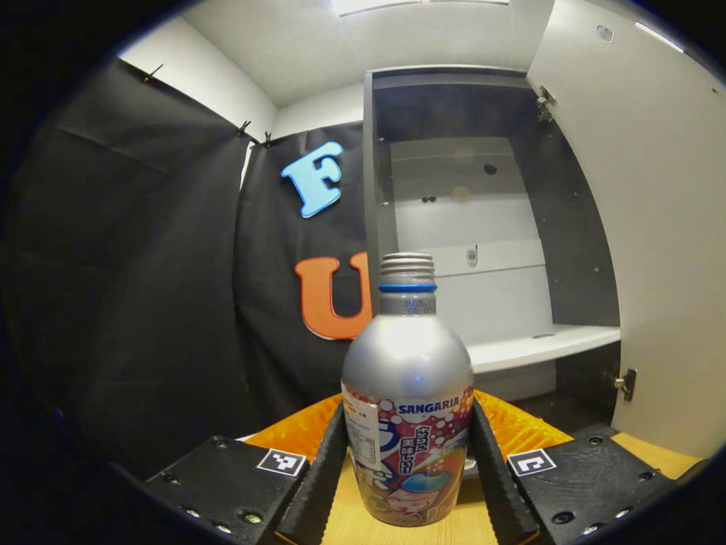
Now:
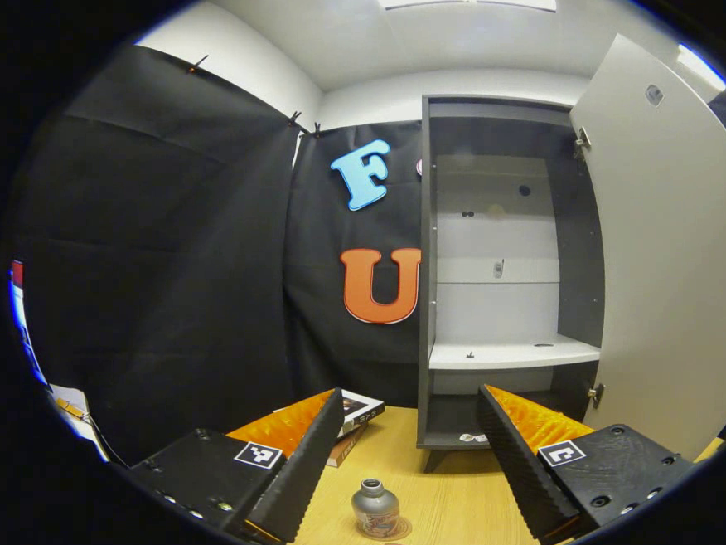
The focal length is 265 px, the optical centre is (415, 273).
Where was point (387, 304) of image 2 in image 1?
[349, 317]
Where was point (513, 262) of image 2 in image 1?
[488, 247]
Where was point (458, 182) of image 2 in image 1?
[416, 167]
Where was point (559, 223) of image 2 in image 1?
[534, 199]
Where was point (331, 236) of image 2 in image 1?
[284, 248]
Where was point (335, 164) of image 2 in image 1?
[285, 171]
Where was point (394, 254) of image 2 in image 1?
[354, 259]
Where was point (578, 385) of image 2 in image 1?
[594, 378]
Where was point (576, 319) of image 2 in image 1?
[574, 305]
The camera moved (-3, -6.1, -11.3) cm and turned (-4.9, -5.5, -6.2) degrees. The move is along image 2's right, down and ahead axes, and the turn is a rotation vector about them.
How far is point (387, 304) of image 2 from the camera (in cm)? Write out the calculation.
In image 1: (349, 317)
Lens distortion: too large to triangulate
Estimated depth ~ 85.0 cm
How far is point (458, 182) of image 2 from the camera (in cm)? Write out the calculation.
In image 1: (416, 167)
Lens distortion: too large to triangulate
Estimated depth ~ 71.5 cm
